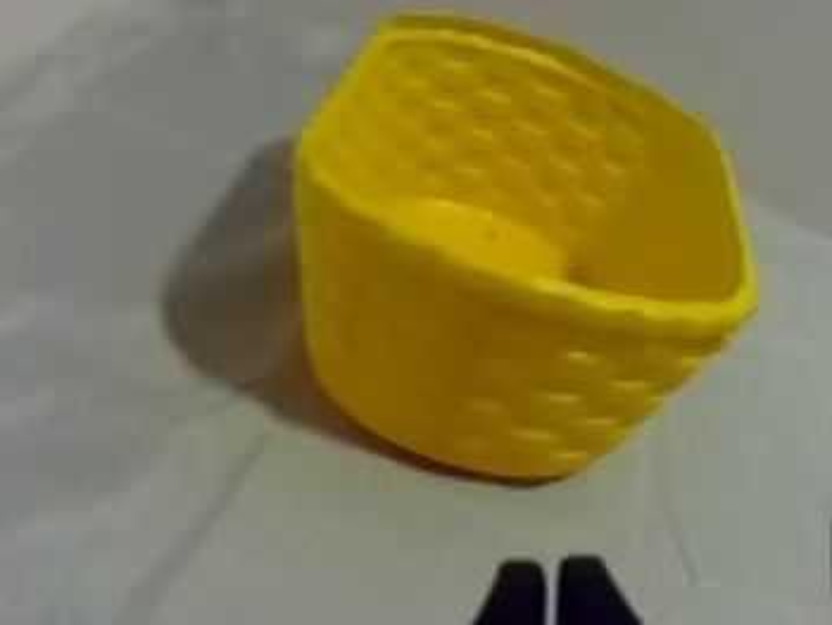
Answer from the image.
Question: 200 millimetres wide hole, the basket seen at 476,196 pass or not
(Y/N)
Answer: Y

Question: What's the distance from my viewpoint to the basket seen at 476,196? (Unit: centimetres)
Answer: 52.9

